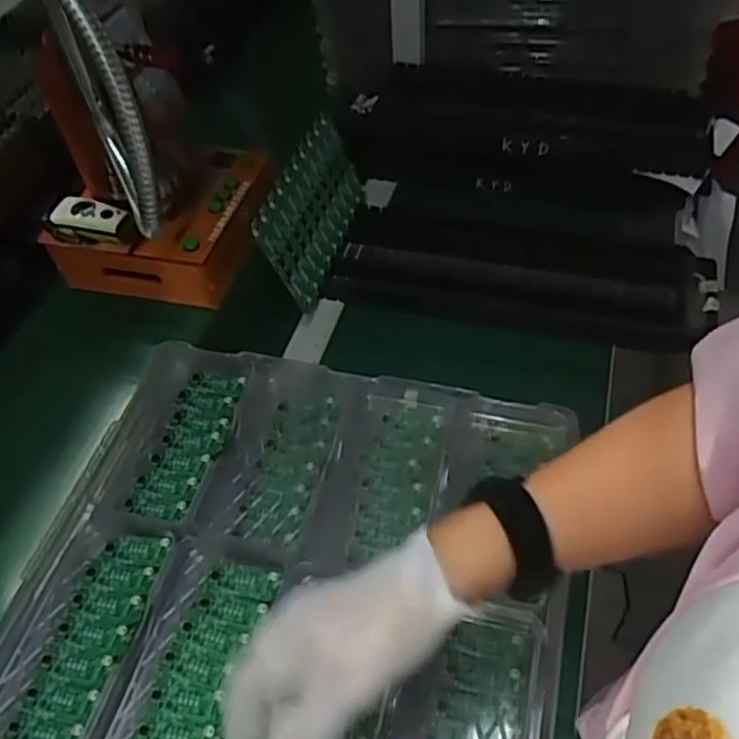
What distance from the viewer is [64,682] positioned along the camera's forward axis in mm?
486

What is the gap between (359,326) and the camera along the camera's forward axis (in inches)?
31.74

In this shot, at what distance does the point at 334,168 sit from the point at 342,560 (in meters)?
0.49

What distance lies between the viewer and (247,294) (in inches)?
40.81

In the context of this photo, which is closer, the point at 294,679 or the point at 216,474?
the point at 294,679

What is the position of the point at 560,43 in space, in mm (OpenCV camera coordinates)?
(275, -469, 1004)

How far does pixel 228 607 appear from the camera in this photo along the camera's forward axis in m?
0.51

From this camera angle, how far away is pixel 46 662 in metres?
0.50

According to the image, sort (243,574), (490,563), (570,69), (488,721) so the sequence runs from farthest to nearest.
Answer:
(570,69) → (243,574) → (488,721) → (490,563)

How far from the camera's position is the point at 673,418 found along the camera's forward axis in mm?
373

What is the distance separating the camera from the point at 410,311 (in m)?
0.79

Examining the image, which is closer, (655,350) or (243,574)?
(243,574)

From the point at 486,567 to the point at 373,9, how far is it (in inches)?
33.34

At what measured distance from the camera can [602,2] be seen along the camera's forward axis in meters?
0.94

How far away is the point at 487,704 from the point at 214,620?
0.677 ft

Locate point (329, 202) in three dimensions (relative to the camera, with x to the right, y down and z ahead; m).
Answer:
(-0.047, -0.196, 0.813)

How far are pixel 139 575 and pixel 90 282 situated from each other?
44.5 centimetres

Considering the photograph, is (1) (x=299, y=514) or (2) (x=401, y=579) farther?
(1) (x=299, y=514)

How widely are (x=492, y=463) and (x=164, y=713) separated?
1.065 feet

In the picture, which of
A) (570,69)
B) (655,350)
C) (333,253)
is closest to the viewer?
(655,350)

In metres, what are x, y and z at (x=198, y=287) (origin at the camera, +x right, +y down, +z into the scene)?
(-0.198, -0.095, 0.796)

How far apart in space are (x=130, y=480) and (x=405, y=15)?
0.74 metres

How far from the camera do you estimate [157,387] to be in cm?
65.0
